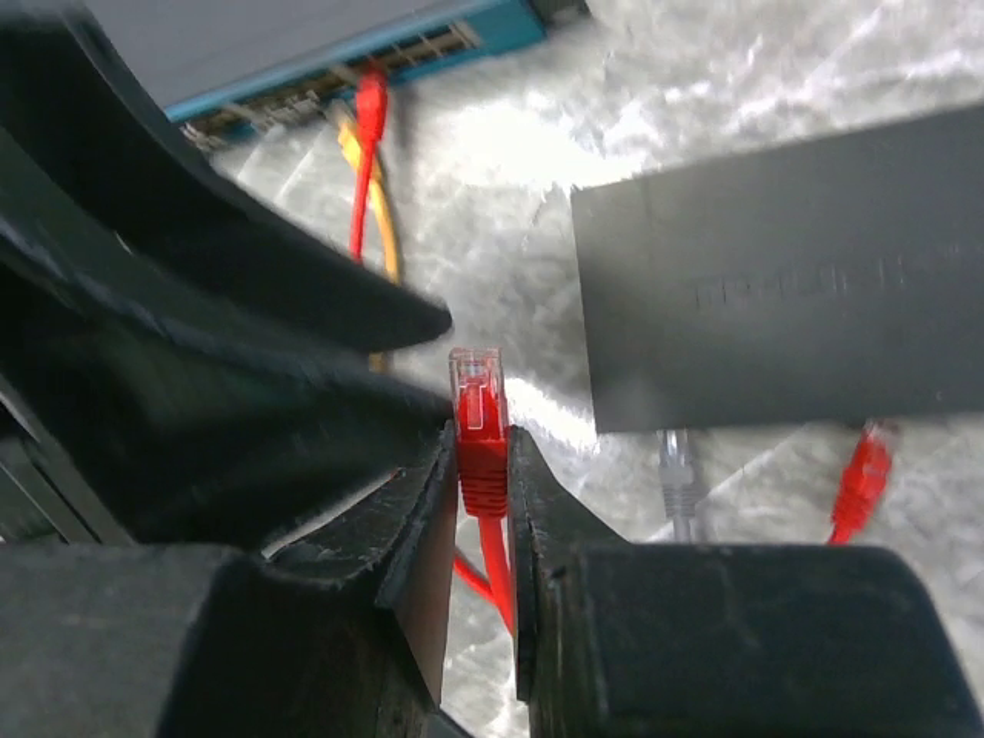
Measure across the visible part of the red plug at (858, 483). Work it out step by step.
Actual size ~ 1.5 cm
Opposite edges: (841, 479), (883, 490)
Apparent size = sqrt((883 - 841)**2 + (490 - 479)**2) = 43 px
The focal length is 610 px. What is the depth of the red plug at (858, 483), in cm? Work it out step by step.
Distance from the camera = focal length * actual size / apparent size = 610 * 1.5 / 43 = 21.3 cm
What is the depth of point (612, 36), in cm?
25.7
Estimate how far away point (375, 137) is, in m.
0.283
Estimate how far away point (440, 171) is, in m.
0.291
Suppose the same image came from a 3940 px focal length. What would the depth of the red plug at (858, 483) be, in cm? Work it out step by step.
Distance from the camera = focal length * actual size / apparent size = 3940 * 1.5 / 43 = 137.4 cm
